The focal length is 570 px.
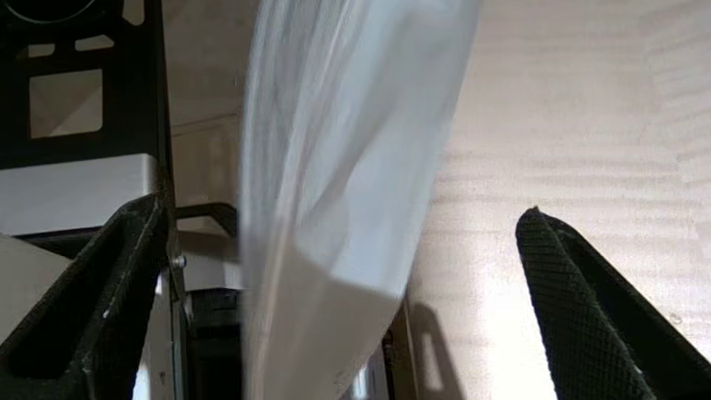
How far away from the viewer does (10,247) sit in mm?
189

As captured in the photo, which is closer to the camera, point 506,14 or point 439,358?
point 439,358

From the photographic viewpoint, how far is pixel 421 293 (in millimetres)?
279

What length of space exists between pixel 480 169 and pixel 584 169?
49 mm

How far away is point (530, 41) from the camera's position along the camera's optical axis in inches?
12.39

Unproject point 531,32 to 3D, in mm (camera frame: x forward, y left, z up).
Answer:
(316, -91, 88)

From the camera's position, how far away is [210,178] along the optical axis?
1.14 meters

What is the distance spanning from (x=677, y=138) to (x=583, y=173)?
0.05 metres

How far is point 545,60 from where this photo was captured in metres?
0.31

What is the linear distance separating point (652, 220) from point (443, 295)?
0.10m

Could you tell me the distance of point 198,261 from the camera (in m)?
0.81

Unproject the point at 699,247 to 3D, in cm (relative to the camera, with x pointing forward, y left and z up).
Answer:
(27.8, -15.7, -2.2)

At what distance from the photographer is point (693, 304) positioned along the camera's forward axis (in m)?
0.27

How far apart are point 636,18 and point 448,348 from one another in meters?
0.20

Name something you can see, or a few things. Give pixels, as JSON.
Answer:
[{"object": "printed bag", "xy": [339, 182]}]

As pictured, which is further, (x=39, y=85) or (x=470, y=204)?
(x=39, y=85)

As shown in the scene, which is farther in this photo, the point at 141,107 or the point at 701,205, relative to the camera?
the point at 141,107

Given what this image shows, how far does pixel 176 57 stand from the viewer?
1237mm
